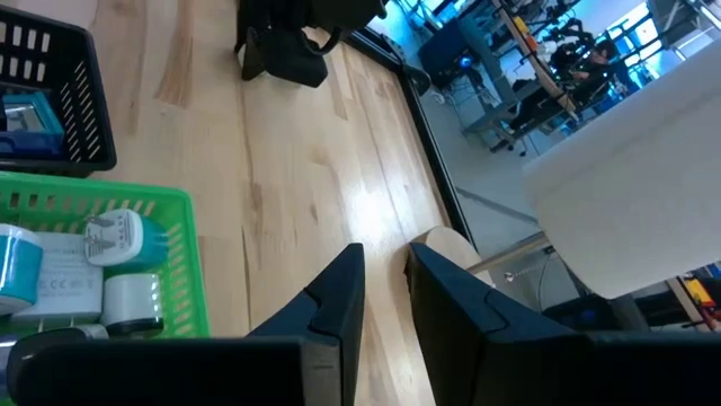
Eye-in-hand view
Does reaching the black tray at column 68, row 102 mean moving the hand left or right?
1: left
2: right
1
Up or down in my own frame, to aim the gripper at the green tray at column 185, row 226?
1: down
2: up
1
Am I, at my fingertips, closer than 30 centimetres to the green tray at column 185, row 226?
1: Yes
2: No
1
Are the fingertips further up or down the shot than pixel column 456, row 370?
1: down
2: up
2
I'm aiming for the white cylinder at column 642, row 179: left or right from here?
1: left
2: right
2
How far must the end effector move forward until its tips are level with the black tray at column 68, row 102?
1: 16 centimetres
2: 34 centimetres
1
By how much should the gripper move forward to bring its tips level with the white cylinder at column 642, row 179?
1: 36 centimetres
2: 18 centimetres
2
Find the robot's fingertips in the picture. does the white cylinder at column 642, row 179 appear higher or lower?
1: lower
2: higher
2
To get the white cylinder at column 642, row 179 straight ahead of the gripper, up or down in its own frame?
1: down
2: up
1
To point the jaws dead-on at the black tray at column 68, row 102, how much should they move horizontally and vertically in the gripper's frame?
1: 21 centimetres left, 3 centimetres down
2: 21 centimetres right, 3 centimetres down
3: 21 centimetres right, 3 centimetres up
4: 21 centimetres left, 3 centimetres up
4
